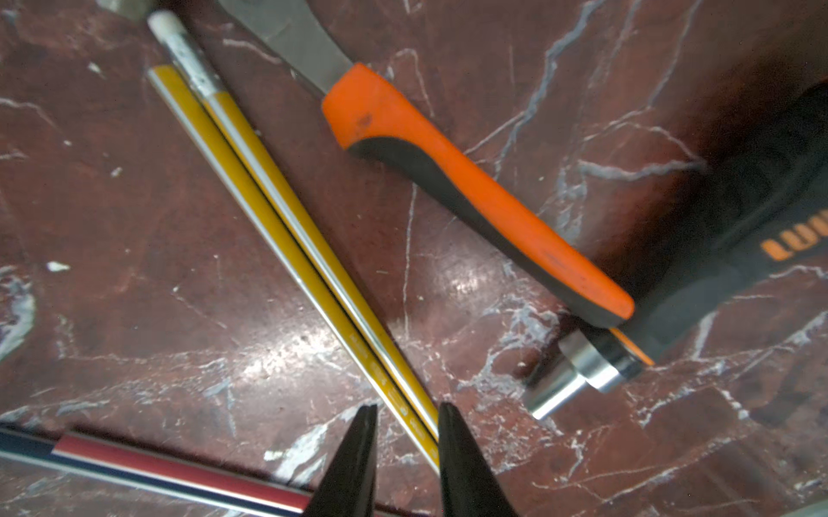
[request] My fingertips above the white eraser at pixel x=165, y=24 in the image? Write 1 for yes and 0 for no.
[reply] 0.
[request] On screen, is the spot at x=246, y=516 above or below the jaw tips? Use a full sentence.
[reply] The spot at x=246, y=516 appears below the jaw tips in the picture.
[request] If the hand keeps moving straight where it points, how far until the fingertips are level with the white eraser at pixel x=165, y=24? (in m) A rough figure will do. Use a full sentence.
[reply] Looking down the gripper's axis, the fingertips are behind the white eraser at pixel x=165, y=24 by 0.03m.
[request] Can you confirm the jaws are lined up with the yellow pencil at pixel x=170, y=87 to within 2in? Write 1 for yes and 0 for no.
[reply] 0
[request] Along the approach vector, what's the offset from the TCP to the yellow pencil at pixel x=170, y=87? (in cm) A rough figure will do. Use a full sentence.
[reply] Only counting the approach direction, the yellow pencil at pixel x=170, y=87 is forward of the fingertip plane by 3cm.
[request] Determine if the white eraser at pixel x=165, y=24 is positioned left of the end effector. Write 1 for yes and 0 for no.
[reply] 1
